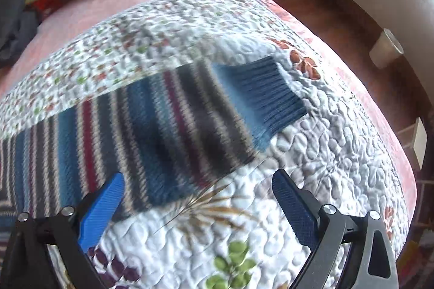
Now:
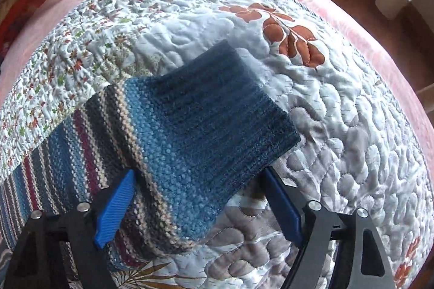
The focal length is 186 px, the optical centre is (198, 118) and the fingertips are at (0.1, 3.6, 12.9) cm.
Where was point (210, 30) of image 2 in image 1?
[262, 48]
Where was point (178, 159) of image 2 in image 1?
[247, 108]
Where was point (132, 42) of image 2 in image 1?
[215, 41]
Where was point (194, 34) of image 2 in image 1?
[254, 48]
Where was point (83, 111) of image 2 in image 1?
[173, 73]
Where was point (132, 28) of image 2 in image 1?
[213, 33]
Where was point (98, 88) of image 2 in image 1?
[183, 62]
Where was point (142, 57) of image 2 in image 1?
[221, 52]
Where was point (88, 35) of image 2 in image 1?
[175, 26]
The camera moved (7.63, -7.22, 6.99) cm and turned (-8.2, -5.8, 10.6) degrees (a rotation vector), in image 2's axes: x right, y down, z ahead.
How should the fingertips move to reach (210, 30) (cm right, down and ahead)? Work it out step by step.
Same point in image 1: (262, 48)
Lens distortion: too large to triangulate
Depth by eye: about 13.5 cm
Right of the camera: about 0.9 cm
Down from the camera: about -7.0 cm
Offset = (right, down, depth) - fingertips = (0.9, -7.0, 13.5) - (0.1, 3.6, 12.9) = (0.8, -10.6, 0.6) cm
Would the fingertips close on that exact spot? no
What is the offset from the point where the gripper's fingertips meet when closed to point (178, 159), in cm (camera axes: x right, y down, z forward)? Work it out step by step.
Same point in image 1: (247, 108)
Lens distortion: small
Corrected for the turn = (247, 108) rotated by (8.2, 5.8, -10.6) degrees = (264, 69)
Shift in y = 69 - 159 = -90 px
Pixels from centre = 69 - 118 = -49 px
Depth = (focal length * move down - pixels from centre * move ahead) / shift = (186 * (-7.22) - (-49) * 6.99) / (-90) = (-1342.92 - (-342.51)) / (-90) = -1000.41 / (-90) = 11.1 cm
Right of the camera = (x - centre x) * depth / focal length = (178 - 198) * 11.1 / 186 = -1.2 cm
Down from the camera = (y - centre y) * depth / focal length = (159 - 118) * 11.1 / 186 = 2.4 cm
Offset = (right, down, depth) - fingertips = (-1.2, 2.4, 11.1) - (0.1, 3.6, 12.9) = (-1.3, -1.2, -1.8) cm
Would the fingertips close on that exact spot? maybe
